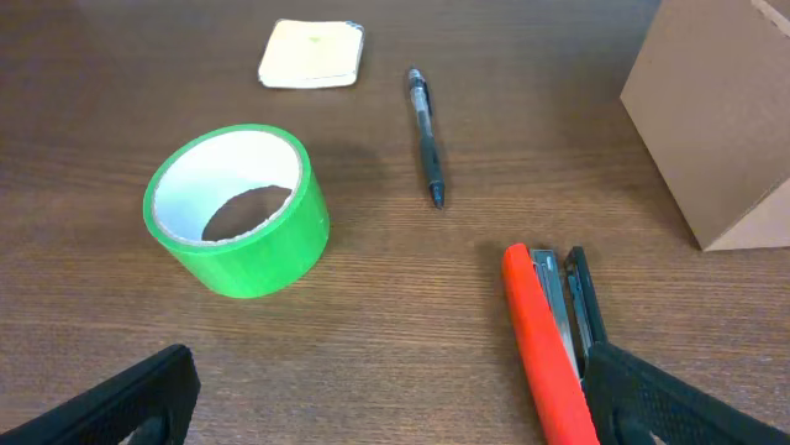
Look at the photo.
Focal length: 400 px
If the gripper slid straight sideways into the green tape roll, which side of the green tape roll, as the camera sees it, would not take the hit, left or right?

left

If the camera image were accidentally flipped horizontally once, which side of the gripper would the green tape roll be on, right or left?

right

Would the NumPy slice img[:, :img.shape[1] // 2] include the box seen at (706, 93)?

no

